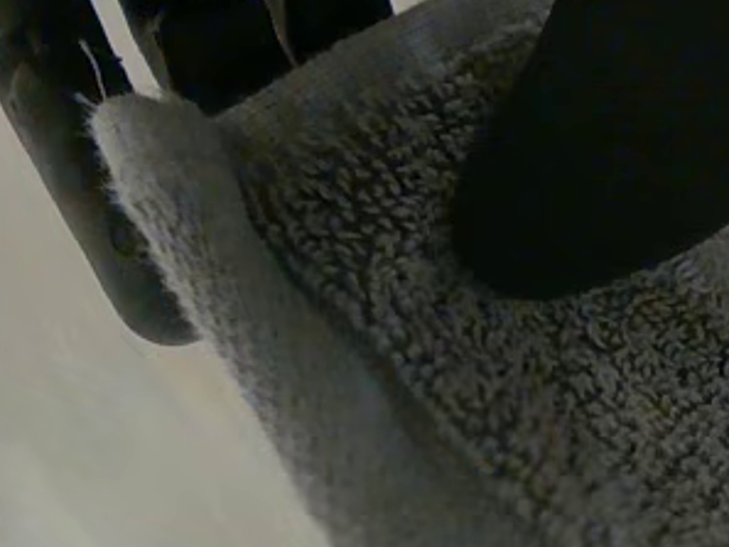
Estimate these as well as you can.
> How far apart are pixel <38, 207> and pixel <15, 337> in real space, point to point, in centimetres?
roughly 7.4 cm
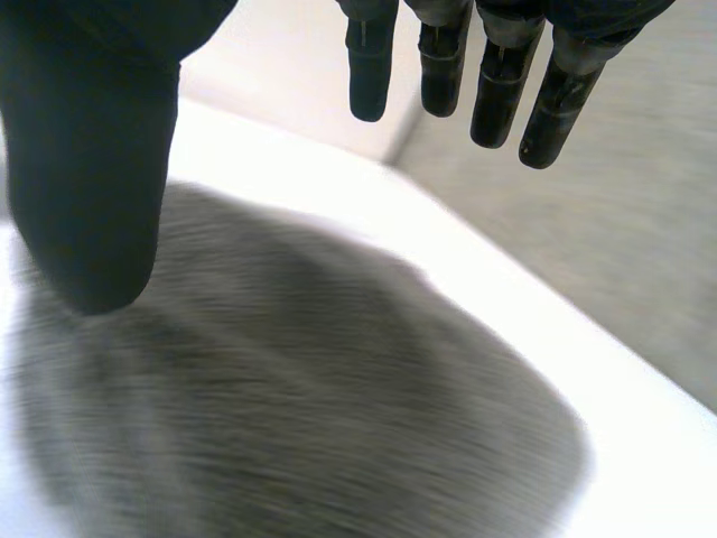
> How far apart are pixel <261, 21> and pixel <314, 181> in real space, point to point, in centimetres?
roughly 26.7 cm
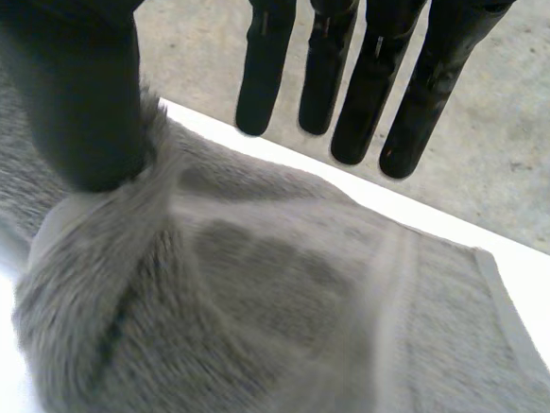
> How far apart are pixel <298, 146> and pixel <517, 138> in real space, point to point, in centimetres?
roughly 33.7 cm
